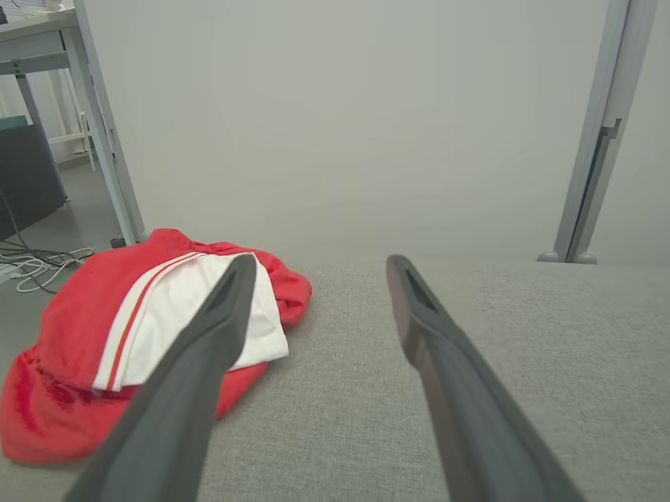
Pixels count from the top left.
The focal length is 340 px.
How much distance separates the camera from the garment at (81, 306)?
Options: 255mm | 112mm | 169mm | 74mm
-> 255mm
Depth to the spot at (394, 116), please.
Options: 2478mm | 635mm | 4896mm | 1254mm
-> 635mm
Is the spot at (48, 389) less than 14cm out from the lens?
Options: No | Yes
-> No
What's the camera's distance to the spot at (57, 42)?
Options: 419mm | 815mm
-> 815mm
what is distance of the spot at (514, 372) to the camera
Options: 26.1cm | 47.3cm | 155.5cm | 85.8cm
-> 26.1cm
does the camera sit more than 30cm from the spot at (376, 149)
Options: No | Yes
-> Yes
